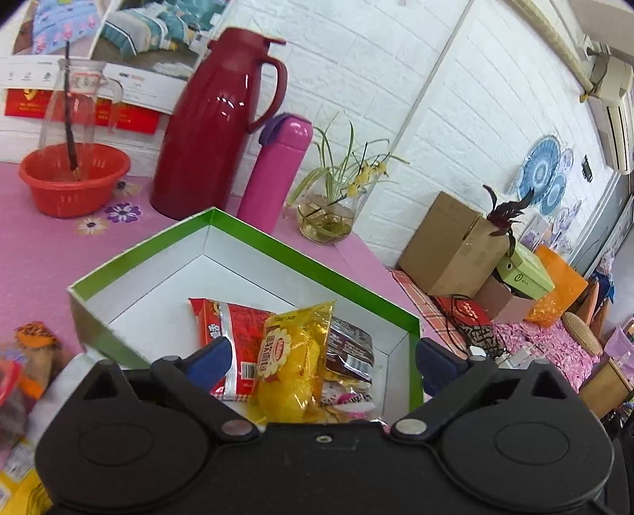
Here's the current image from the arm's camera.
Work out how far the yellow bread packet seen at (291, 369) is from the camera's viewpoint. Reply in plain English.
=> That's 20.0 cm.
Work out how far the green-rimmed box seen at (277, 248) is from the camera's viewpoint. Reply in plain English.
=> That's 32.8 cm.
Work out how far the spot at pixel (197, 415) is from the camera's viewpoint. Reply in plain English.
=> That's 6.3 cm.
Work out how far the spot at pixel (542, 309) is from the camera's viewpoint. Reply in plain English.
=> That's 95.8 cm.
